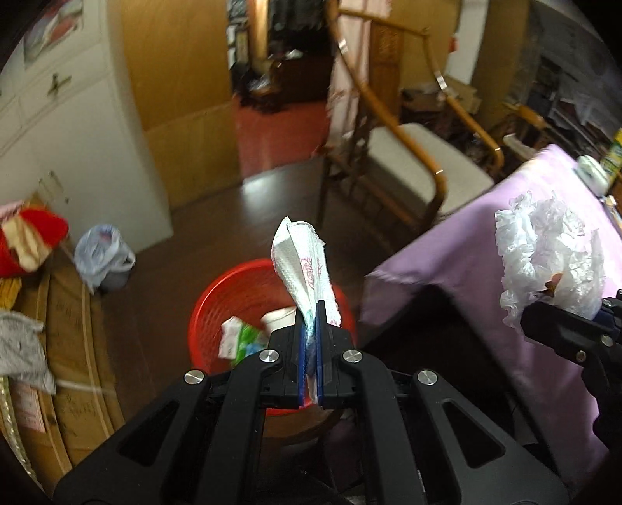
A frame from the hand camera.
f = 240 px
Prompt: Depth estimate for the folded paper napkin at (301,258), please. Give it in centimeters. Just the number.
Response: 11.6

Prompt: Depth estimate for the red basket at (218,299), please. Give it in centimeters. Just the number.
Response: 31.8

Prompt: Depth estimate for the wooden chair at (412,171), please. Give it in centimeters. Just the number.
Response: 65.1

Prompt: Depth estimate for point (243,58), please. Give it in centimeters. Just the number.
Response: 263.7

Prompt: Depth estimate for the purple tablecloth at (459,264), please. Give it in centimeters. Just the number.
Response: 18.7

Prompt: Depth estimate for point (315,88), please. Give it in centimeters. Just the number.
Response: 275.7

